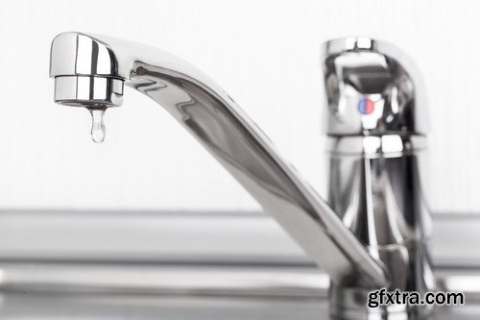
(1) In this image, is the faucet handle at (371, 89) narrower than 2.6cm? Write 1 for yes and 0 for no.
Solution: 0
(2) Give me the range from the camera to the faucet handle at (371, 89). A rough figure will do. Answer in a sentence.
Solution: The camera sees the faucet handle at (371, 89) at a depth of 44cm.
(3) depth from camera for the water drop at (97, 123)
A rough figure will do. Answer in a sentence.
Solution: The distance from the camera to the water drop at (97, 123) is 35cm.
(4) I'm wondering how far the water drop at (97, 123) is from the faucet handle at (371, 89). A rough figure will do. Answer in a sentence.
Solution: From the faucet handle at (371, 89) to the water drop at (97, 123) it is 15cm.
